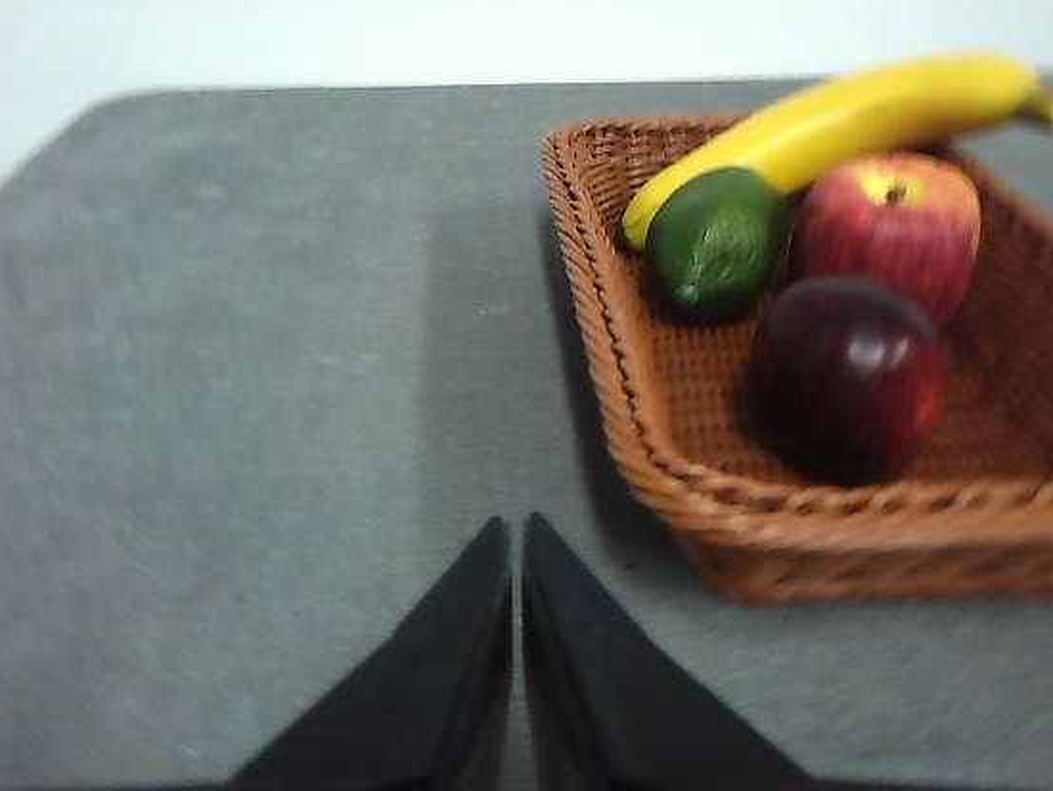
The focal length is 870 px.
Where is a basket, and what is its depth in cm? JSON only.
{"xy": [1004, 508], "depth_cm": 21.3}
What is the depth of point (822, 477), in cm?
29.2
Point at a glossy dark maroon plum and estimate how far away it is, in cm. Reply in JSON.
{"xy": [845, 378], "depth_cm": 27.0}
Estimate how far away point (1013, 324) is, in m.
0.338
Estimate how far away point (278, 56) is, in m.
0.682
